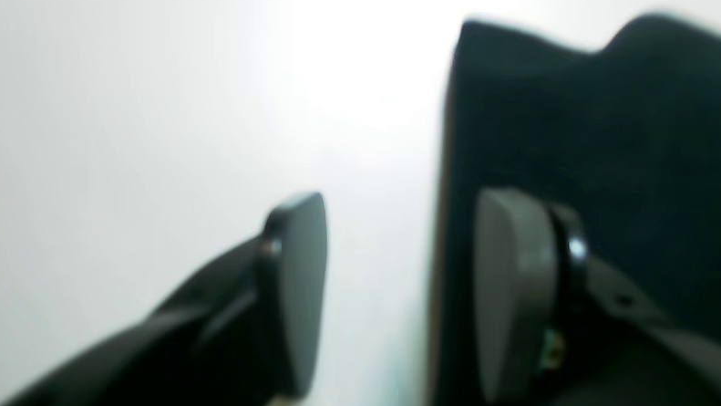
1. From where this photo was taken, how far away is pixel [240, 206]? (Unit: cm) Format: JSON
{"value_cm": 16.5}
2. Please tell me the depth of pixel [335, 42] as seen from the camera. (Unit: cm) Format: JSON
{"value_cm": 18.2}
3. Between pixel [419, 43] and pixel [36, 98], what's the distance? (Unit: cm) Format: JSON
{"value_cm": 12.7}
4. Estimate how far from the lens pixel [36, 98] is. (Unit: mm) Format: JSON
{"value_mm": 172}
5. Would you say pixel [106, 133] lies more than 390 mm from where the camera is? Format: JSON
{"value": false}
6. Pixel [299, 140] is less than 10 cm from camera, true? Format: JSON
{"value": false}
